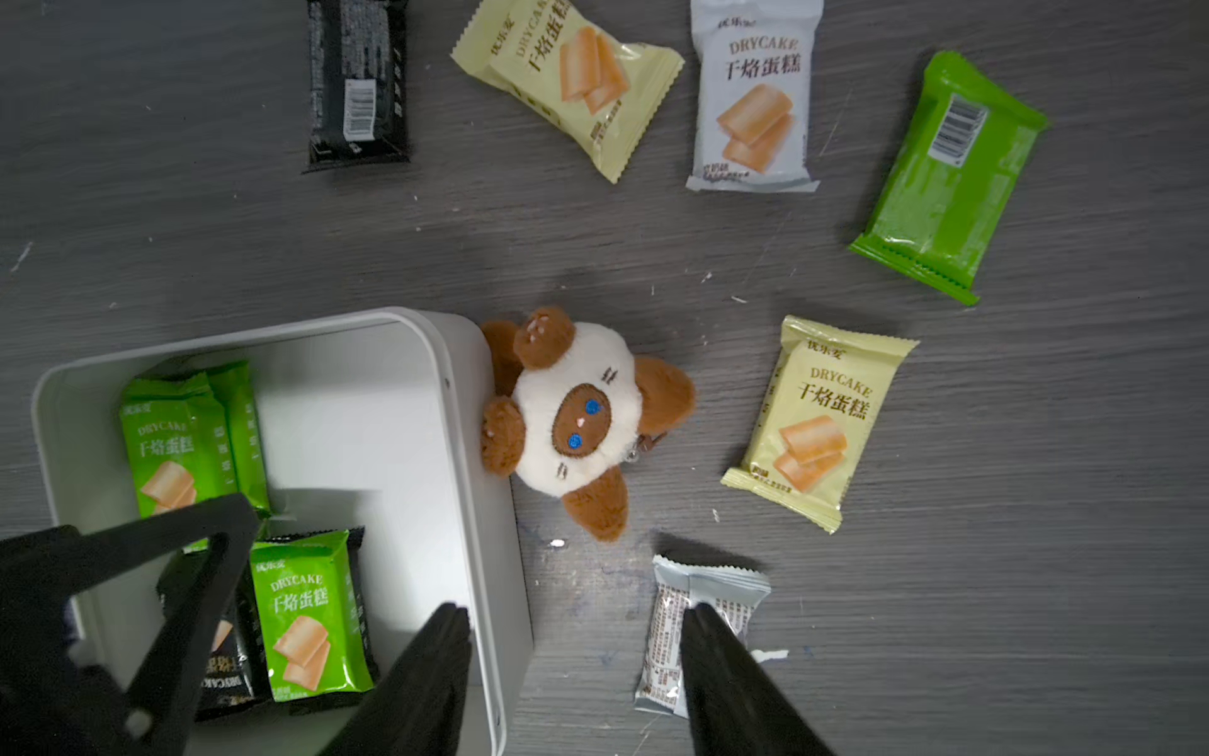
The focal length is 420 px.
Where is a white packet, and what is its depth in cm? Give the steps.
Position in the image: (753, 40)
Edges: (699, 93), (809, 96)
Span in pixels = √((809 - 699)² + (96 - 93)²) = 110 px
Physical span ≈ 4.4 cm
Distance from the camera = focal length · physical span / span in pixels = 420 · 4.4 / 110 = 16.8 cm
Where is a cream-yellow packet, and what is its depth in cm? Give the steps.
Position in the image: (833, 373)
Edges: (767, 391), (868, 434)
Span in pixels = √((868 - 767)² + (434 - 391)²) = 110 px
Physical span ≈ 4.6 cm
Distance from the camera = focal length · physical span / span in pixels = 420 · 4.6 / 110 = 17.6 cm
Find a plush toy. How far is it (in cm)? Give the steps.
Position in the image: (585, 400)
Edges: (522, 479), (611, 330)
Span in pixels = √((611 - 522)² + (479 - 330)²) = 174 px
Physical span ≈ 7.1 cm
Distance from the camera = focal length · physical span / span in pixels = 420 · 7.1 / 174 = 17.1 cm
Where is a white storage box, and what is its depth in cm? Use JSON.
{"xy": [371, 384], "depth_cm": 22.1}
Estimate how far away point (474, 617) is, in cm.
16.1
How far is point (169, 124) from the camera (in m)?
0.228
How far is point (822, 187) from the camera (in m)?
0.190
